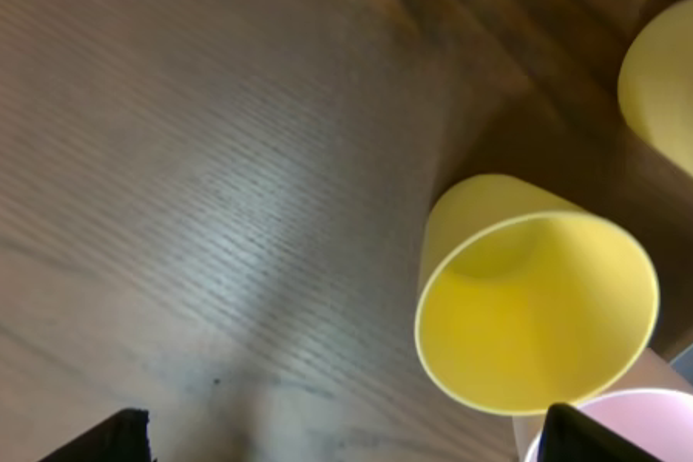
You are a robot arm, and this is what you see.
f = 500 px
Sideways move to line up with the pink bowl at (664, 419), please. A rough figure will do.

Right: 122 mm.

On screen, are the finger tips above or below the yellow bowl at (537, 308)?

Below.

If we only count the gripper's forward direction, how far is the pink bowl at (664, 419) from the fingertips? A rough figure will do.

Around 67 mm.

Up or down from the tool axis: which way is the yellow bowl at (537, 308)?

Down.

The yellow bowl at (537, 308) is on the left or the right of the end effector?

Right.

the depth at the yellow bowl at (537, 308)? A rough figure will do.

Around 212 mm.

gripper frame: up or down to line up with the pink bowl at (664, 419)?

Down.

